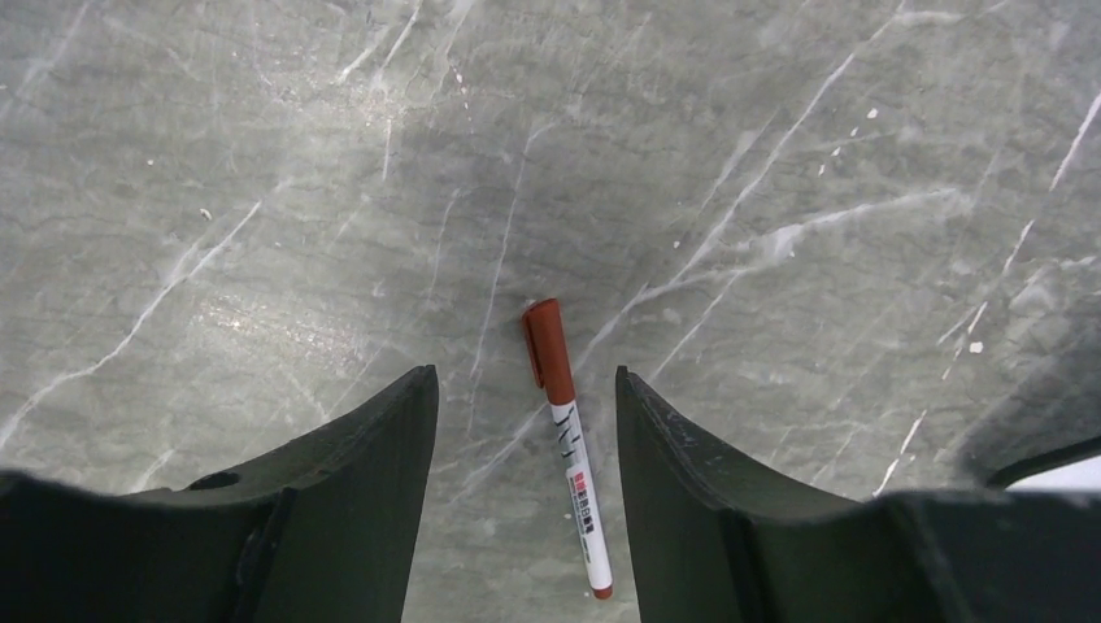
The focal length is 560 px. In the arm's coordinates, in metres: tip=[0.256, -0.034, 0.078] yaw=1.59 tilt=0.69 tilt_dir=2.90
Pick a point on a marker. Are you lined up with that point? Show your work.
Marker: pixel (540, 318)
Where the gripper would land if lowered vertically: (494, 320)
Error right in the picture ≈ 0.016 m
Error up in the picture ≈ 0.002 m
Picture right, in the arm's axes = (cos(yaw), sin(yaw)) = (cos(1.59), sin(1.59)) = (-0.019, 1.000)
Picture up, in the arm's axes = (-sin(yaw), cos(yaw)) = (-1.000, -0.019)
Move = error right × picture right + error up × picture up = 0.016 × (-0.019, 1.000) + 0.002 × (-1.000, -0.019) = (-0.002, 0.016) m
New position = tip + move = (0.256, -0.034) + (-0.002, 0.016) = (0.254, -0.018) m
Distance to move = √((-0.002)² + 0.016²) = 0.016 m
Lined up (within 0.02 m)? 0.016 < 0.02, so yes
